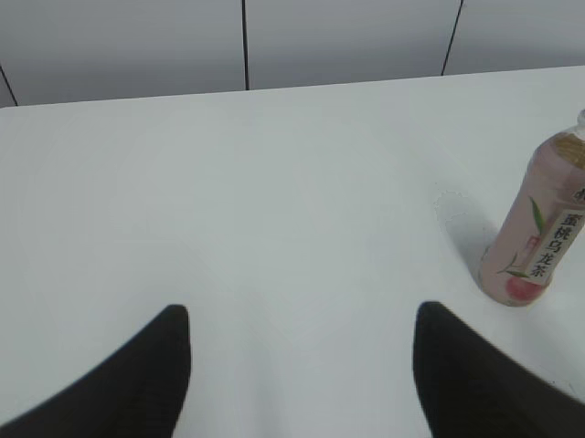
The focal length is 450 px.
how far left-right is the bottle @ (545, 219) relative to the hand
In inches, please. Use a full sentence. The left/right displacement of the bottle @ (545, 219) relative to the tool tip is 6.9 inches to the right.
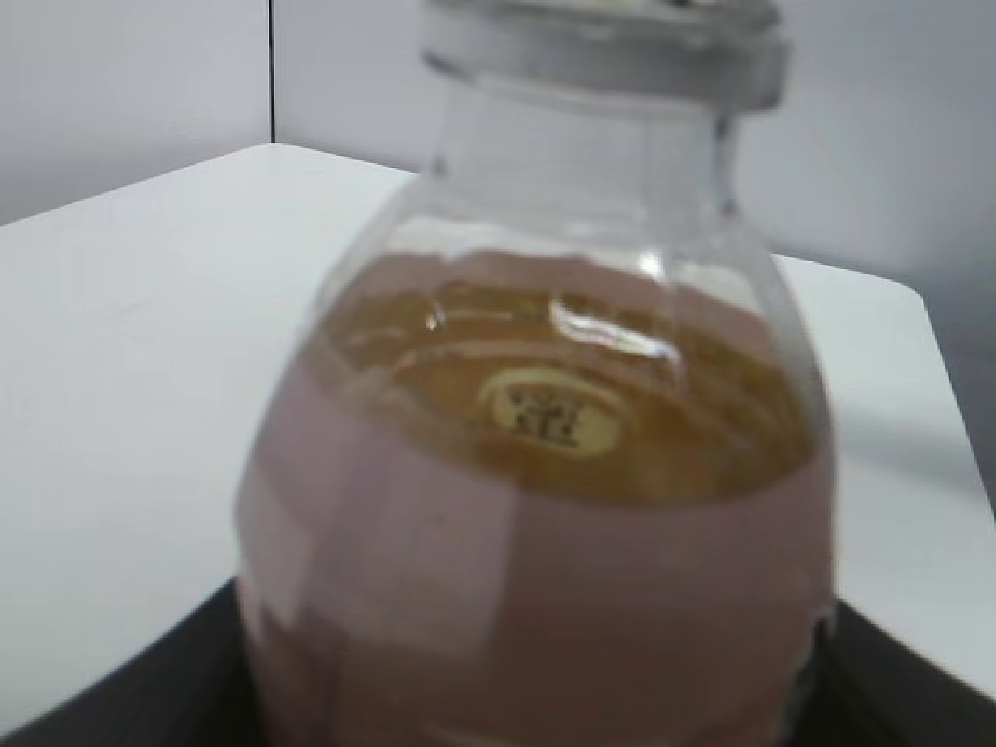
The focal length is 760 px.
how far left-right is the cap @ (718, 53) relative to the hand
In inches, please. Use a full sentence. The left/right displacement of the cap @ (718, 53) relative to the tool tip is 5.2 inches to the right.
